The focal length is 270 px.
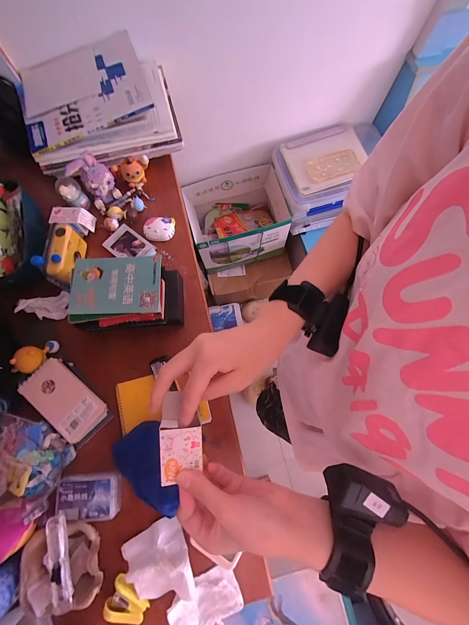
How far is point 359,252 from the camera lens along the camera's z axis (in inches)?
12.62

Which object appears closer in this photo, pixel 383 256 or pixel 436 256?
pixel 436 256

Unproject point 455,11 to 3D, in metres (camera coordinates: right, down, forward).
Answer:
(0.517, -0.703, 0.626)

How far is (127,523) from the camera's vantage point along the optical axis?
43.7 centimetres

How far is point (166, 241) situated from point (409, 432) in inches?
20.36

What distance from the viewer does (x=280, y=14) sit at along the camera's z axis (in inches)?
16.93

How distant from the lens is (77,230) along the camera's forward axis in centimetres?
54.8

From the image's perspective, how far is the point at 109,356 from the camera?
50.9cm

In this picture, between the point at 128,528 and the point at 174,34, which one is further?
the point at 174,34

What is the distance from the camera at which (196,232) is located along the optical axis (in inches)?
45.33

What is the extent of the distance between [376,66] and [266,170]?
1.348 ft

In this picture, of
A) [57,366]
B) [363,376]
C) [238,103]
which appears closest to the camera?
[363,376]

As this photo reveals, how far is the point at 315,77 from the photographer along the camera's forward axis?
0.688 metres

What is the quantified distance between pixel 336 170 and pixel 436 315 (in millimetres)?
840

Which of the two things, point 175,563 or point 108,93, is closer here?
point 175,563

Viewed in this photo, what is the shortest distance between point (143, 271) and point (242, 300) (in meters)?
0.928

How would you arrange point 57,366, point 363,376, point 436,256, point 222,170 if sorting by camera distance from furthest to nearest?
point 222,170 → point 57,366 → point 363,376 → point 436,256

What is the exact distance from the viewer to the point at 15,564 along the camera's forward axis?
391 millimetres

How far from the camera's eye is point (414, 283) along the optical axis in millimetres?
179

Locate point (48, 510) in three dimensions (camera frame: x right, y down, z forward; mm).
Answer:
(-295, 314, 425)

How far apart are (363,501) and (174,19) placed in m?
0.742

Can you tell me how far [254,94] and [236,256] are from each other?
1.758 feet

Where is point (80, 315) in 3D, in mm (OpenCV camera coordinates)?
(-248, 5, 431)
